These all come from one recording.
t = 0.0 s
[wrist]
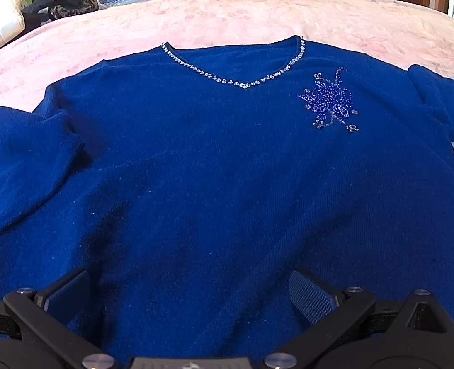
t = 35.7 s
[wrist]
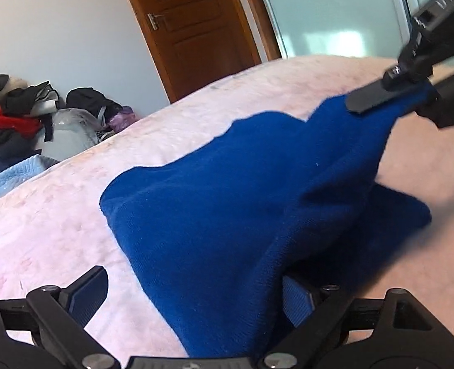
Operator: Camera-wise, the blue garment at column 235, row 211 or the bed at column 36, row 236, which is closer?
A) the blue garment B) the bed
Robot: A)
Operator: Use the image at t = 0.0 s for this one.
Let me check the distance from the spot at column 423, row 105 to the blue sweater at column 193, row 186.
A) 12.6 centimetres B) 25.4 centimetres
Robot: B)
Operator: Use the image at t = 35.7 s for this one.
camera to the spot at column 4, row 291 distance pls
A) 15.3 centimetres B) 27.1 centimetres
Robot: B)
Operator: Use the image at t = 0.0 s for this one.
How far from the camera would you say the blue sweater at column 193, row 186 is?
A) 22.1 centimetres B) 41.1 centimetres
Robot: A)
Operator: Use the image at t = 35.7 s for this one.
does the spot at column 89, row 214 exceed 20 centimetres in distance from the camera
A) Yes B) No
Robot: A)
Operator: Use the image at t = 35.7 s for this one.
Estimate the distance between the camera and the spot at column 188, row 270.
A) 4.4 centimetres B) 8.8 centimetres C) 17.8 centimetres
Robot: C)
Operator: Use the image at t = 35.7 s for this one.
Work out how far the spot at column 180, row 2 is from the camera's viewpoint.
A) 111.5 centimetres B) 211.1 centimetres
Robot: B)
